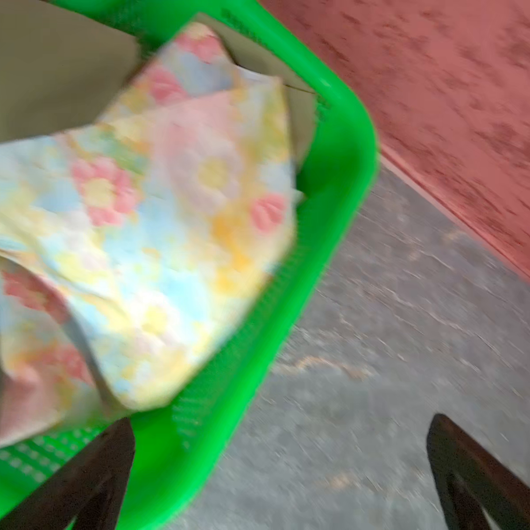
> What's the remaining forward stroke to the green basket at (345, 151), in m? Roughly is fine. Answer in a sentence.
The approach depth from the fingertips to the green basket at (345, 151) is about 0.25 meters.
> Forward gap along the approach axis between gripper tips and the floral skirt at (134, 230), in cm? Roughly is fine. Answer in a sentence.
For the fingertips to be even with the floral skirt at (134, 230), the arm must advance 14 centimeters.
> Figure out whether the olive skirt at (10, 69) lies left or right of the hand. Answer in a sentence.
To grasp the olive skirt at (10, 69), the jaws have to slide left.
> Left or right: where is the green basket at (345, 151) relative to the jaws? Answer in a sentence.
With the gripper as reference, the green basket at (345, 151) sits to the right.
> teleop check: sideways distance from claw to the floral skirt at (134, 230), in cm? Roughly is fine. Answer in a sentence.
Measured sideways from the fingers, the position of the floral skirt at (134, 230) is 10 centimeters left.
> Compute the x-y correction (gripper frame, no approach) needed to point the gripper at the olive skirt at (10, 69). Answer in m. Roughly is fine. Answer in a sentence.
The in-plane displacement from the gripper axis to the olive skirt at (10, 69) amounts to 0.15 meters left and 0.10 meters up.
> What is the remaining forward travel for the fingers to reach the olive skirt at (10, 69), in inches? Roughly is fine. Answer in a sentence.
Measured along the approach axis, the fingertips are short of the olive skirt at (10, 69) by 6 inches.
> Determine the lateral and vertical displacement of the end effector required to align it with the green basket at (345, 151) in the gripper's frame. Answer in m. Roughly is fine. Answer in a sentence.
In the gripper's own frame, pointing the fingers straight at the green basket at (345, 151) calls for a shift of 0.07 meters right and 0.05 meters up.
